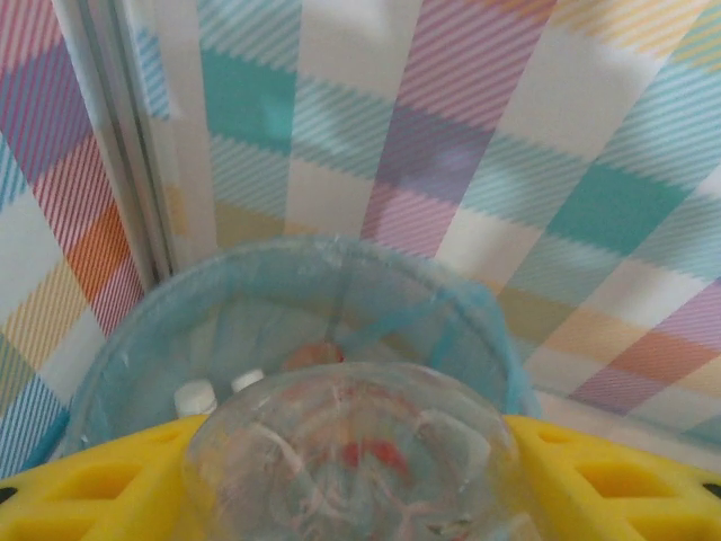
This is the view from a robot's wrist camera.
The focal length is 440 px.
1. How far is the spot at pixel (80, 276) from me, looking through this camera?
465 millimetres
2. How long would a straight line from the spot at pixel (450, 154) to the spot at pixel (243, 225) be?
262 millimetres
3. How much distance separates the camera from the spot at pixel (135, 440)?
78 millimetres
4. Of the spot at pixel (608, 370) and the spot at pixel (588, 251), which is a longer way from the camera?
the spot at pixel (608, 370)
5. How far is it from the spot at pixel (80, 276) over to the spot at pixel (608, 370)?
642 millimetres
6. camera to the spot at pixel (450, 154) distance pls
399 millimetres
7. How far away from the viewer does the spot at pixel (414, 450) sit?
71 millimetres
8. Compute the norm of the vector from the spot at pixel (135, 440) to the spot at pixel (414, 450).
49 millimetres
